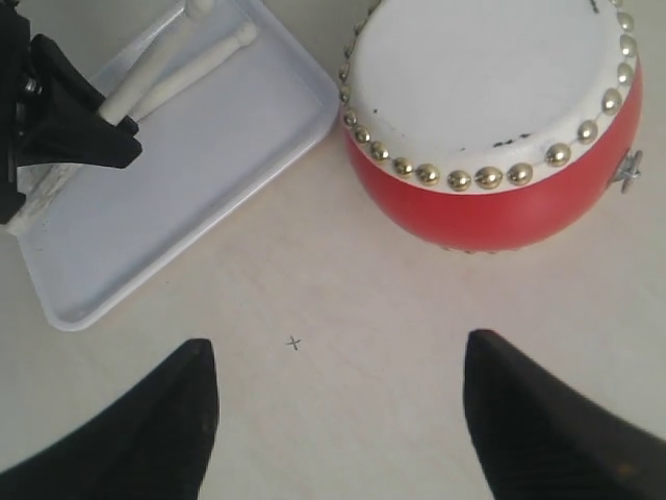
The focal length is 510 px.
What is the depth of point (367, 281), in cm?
30.5
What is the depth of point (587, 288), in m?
0.27
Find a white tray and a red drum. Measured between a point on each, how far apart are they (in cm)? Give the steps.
White tray: pixel (199, 199), depth: about 36.4 cm
Red drum: pixel (500, 215), depth: about 21.7 cm
Difference across the image: about 16.5 cm
Depth difference = 36.4 - 21.7 = 14.7 cm
Straight-line distance = sqrt(difference across the image^2 + depth difference^2) = sqrt(16.5^2 + 14.7^2) = 22.1 cm
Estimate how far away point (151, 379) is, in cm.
9.6
